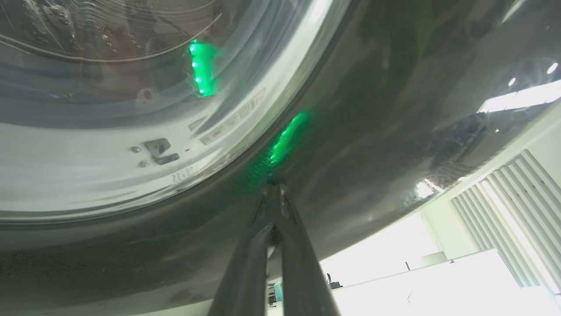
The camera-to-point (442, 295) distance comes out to 1.121m.
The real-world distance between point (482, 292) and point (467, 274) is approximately 0.117m.
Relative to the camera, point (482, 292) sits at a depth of 1.136m.
